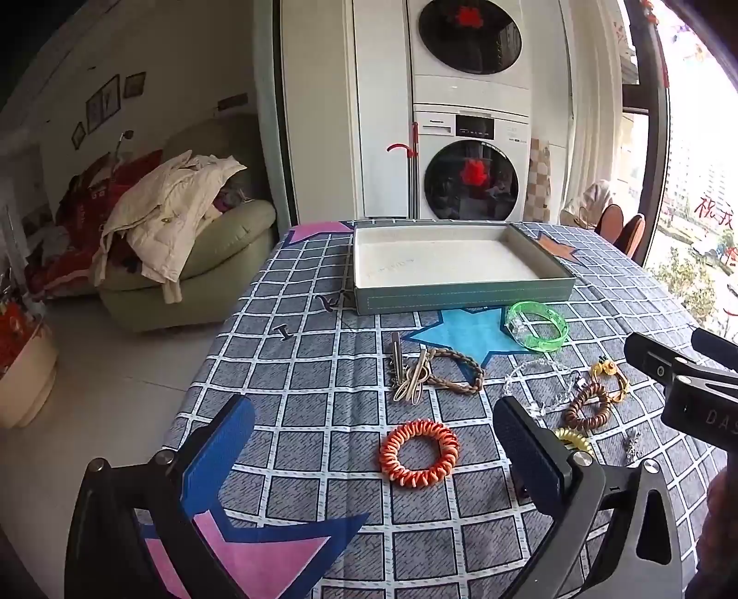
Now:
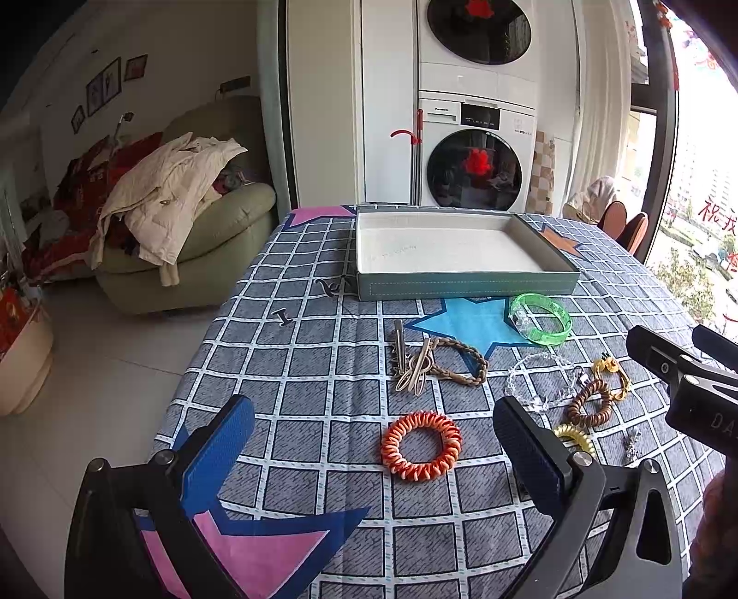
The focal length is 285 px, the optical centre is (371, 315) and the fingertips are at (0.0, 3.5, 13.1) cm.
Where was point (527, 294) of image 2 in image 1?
[523, 302]
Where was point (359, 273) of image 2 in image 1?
[357, 287]
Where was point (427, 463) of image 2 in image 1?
[425, 470]
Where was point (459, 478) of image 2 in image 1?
[457, 483]
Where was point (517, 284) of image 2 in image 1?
[513, 293]
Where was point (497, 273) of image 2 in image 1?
[493, 282]
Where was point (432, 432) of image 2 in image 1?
[430, 440]
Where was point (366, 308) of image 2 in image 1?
[365, 321]
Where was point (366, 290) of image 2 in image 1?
[364, 304]
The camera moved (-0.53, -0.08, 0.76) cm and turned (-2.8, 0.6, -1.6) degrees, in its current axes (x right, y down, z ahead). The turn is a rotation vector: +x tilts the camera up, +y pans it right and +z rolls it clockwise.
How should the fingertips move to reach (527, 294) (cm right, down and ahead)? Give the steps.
In image 1: (523, 302)
Lens distortion: too large to triangulate
Depth by eye ≈ 29.8 cm
Right of the camera ≈ 18.2 cm
Down from the camera ≈ -2.5 cm
Offset = (right, down, depth) - fingertips = (18.2, -2.5, 29.8) - (0.0, 3.5, 13.1) = (18.2, -6.0, 16.7) cm
Between the fingers? no
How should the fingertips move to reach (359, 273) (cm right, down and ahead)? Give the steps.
In image 1: (357, 287)
Lens distortion: small
With the camera's turn undone = (357, 287) rotated by (2.8, -0.6, 1.6) degrees = (355, 272)
Shift in x = 355 - 359 = -4 px, too small to triangulate
Depth by eye ≈ 29.2 cm
Right of the camera = (x - centre x) * depth / focal length = (359 - 371) * 29.2 / 285 = -1.2 cm
Down from the camera = (y - centre y) * depth / focal length = (273 - 315) * 29.2 / 285 = -4.3 cm
Offset = (right, down, depth) - fingertips = (-1.2, -4.3, 29.2) - (0.0, 3.5, 13.1) = (-1.2, -7.8, 16.1) cm
Between the fingers? no
